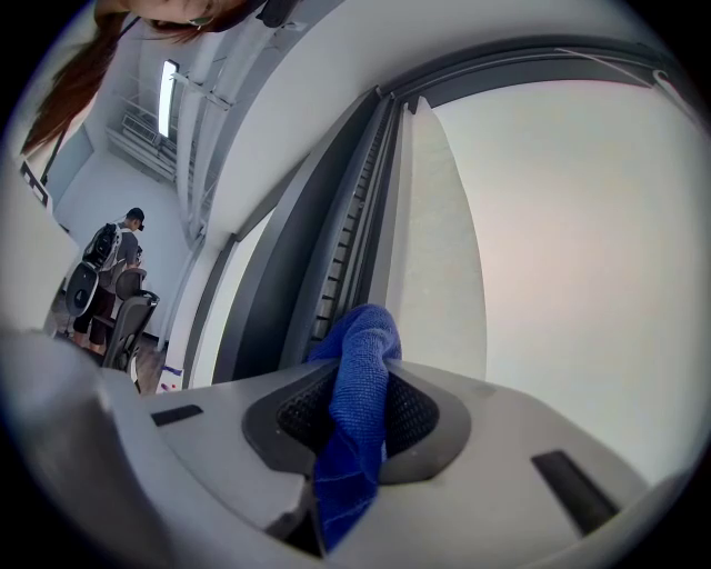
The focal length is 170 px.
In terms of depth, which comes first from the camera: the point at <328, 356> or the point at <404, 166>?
That's the point at <328, 356>.
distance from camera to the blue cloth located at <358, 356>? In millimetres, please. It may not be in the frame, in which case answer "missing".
The camera is 92 millimeters from the blue cloth located at <358, 356>.
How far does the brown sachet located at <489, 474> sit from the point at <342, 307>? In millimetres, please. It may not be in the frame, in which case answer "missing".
missing
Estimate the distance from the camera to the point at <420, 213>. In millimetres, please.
190 millimeters from the camera.
